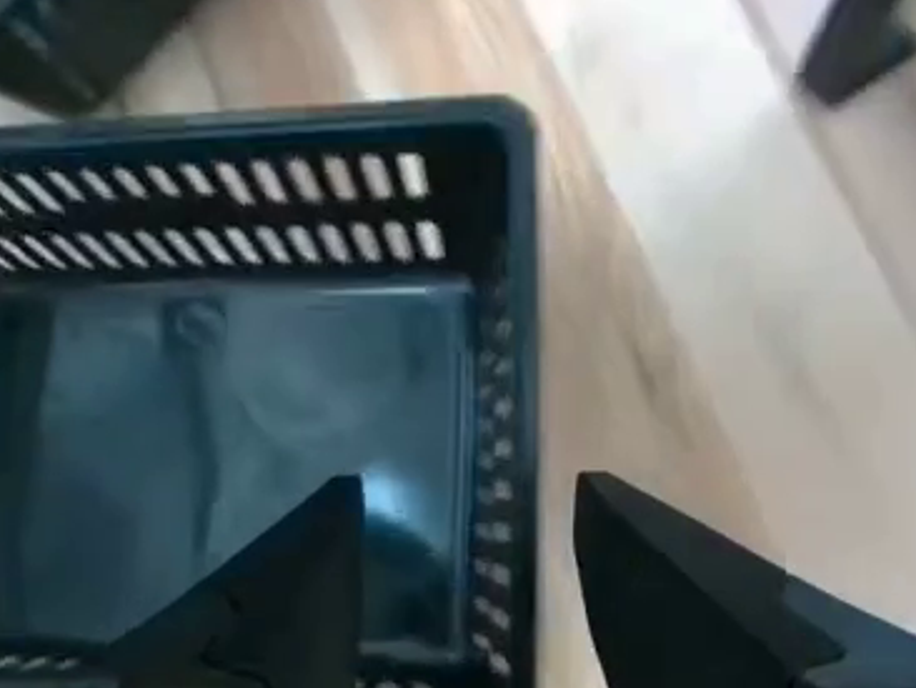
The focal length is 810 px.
The sideways correction needed to align the end effector with the black slotted plastic basket located at 76,328 is 8.8 cm left.
Depth-wise, along the approach, the black slotted plastic basket located at 76,328 lies in front of the fingers by 9.2 cm.
